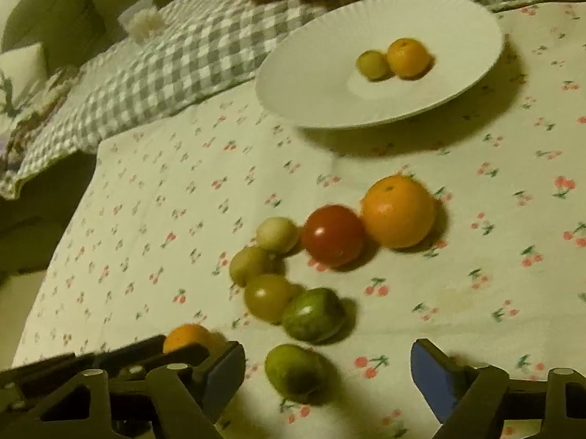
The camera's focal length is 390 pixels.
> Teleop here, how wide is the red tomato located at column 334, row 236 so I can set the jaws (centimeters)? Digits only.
3.7
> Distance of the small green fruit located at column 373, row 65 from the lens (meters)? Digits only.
0.297
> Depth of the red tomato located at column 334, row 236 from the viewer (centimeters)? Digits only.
21.2
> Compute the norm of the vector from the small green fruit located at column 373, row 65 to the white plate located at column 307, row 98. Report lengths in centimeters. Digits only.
6.3
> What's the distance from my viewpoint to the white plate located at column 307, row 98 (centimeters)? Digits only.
30.0
